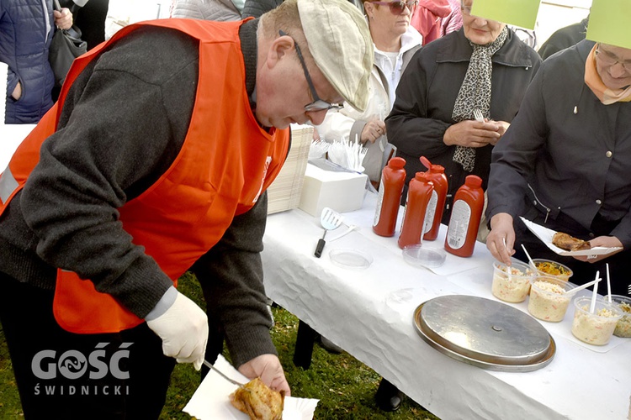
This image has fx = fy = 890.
- Please report the distance between the lens and the paper plate with pastry at column 564, row 242.
- 2.41 metres
- Does the leopard print scarf or the red ketchup bottle at column 435, row 199 sit farther from the camera?
- the leopard print scarf
- Depth of the round metal lid from the viewer?
- 2.14 metres
- Determine whether pixel column 307, row 202 is positioned farther from the camera than pixel column 481, row 355. Reply YES or NO.
- YES
- distance from camera to pixel column 522, row 289?
- 2.35 metres
- How much distance lies between pixel column 481, row 355 and the red ketchup bottle at column 435, row 199, point to point?
- 0.61 metres
- How far away from the viewer does pixel column 105, row 314 sit?
- 1.88 metres
